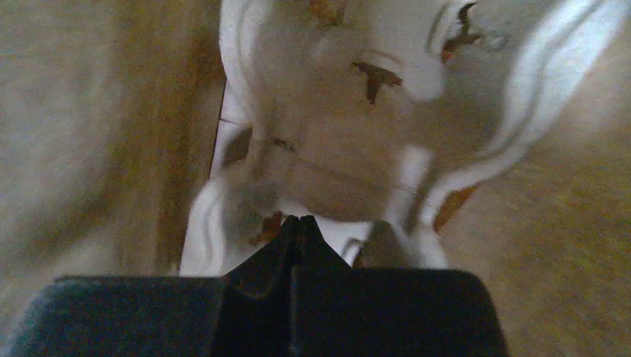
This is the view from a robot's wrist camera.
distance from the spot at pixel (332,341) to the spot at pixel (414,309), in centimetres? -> It comes to 0.8 centimetres.
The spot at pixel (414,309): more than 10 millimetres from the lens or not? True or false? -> True
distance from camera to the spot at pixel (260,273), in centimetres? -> 7.9 centimetres, roughly.
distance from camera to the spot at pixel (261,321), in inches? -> Roughly 2.0 inches.
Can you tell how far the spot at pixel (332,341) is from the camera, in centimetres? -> Depth: 2.9 centimetres.
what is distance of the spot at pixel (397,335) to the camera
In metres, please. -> Roughly 0.029 metres.
